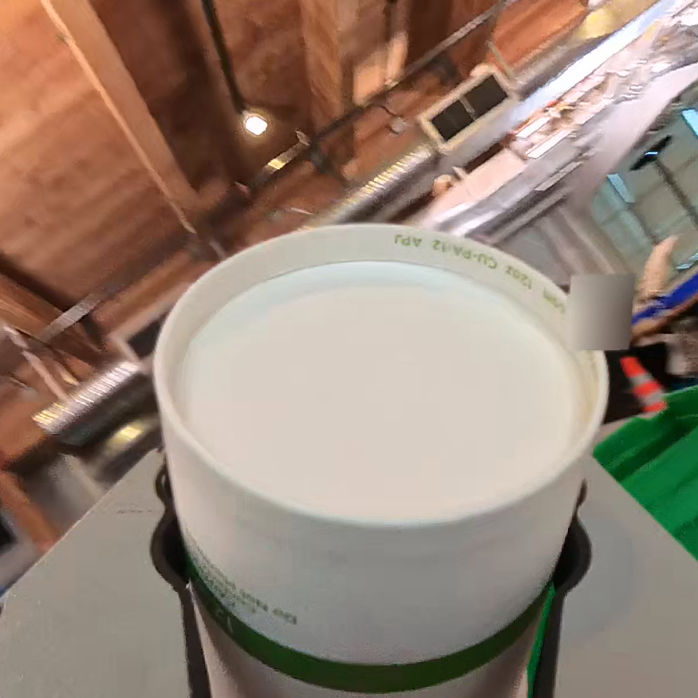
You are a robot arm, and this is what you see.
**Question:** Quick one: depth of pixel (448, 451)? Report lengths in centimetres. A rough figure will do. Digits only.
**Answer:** 8

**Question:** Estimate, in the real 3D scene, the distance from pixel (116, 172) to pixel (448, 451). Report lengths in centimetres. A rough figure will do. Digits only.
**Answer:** 466

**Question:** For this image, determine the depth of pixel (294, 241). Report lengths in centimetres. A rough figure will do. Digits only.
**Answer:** 11

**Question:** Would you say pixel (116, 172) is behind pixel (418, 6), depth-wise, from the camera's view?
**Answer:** no

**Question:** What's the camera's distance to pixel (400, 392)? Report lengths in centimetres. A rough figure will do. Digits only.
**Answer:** 9

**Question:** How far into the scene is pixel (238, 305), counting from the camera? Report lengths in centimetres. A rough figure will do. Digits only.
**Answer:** 11

